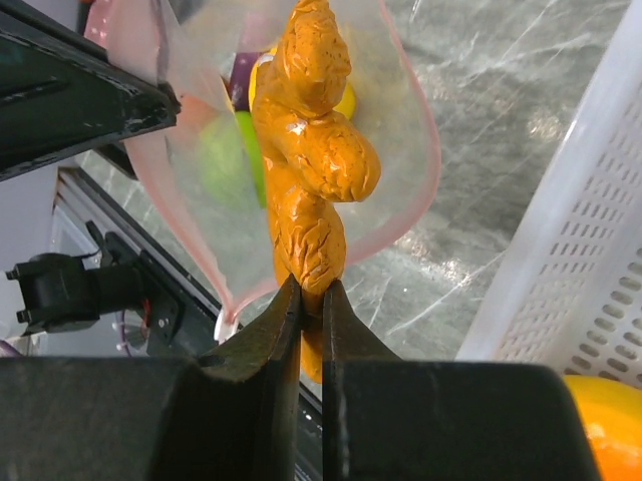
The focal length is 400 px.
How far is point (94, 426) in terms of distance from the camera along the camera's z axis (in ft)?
0.10

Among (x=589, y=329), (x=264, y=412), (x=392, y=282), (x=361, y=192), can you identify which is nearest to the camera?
(x=264, y=412)

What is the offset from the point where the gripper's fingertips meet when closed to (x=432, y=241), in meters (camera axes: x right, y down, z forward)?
(0.085, -0.017, 0.153)

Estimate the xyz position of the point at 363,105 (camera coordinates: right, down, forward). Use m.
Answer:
(0.028, -0.108, 0.320)

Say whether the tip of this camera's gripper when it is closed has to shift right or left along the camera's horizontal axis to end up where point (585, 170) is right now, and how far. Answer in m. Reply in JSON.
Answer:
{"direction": "right", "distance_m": 0.107}

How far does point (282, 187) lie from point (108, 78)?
7.3 cm

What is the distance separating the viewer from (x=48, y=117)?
13.8 cm

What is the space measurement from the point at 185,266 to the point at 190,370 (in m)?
0.49

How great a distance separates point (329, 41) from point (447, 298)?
23.8 cm

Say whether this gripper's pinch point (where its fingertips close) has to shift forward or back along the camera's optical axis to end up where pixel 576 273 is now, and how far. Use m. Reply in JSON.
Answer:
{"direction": "forward", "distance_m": 0.054}

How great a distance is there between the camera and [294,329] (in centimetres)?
9.7

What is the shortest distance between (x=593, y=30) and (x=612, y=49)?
116 millimetres

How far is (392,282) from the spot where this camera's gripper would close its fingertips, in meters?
0.19

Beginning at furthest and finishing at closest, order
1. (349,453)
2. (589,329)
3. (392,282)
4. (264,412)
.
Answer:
(392,282) → (589,329) → (264,412) → (349,453)

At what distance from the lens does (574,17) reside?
237 mm

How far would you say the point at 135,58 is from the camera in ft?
0.47

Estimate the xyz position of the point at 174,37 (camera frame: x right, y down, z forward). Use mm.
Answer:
(-60, -77, 150)

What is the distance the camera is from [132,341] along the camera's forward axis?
22.46 inches

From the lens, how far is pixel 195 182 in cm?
18.8

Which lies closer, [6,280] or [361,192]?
[361,192]

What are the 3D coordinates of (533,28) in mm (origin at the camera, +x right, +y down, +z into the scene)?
(131, -135, 250)

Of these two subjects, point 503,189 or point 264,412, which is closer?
point 264,412

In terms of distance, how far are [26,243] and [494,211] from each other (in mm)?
780

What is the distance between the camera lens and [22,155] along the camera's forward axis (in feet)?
0.46

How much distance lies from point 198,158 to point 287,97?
90mm

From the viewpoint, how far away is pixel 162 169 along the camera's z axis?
0.17 m

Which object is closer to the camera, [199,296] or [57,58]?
[57,58]
